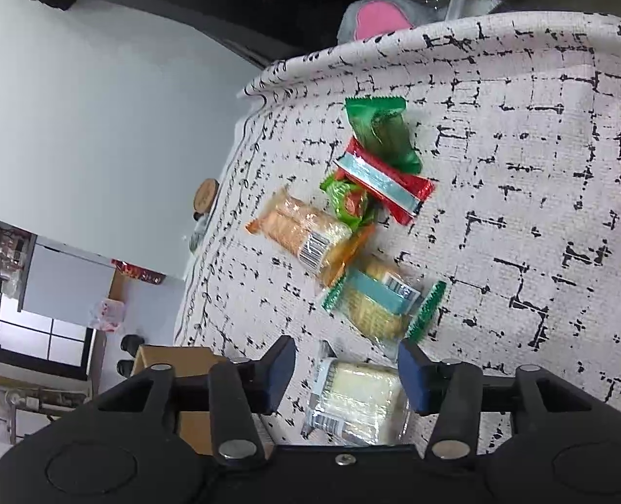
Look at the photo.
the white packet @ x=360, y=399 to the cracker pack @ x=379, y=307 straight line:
6.1 cm
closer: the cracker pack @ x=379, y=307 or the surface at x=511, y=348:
the surface at x=511, y=348
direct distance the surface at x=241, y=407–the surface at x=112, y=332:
270.6 cm
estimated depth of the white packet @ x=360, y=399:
21.5 cm
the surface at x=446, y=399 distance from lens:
7.2 cm
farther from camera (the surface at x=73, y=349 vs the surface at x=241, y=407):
the surface at x=73, y=349
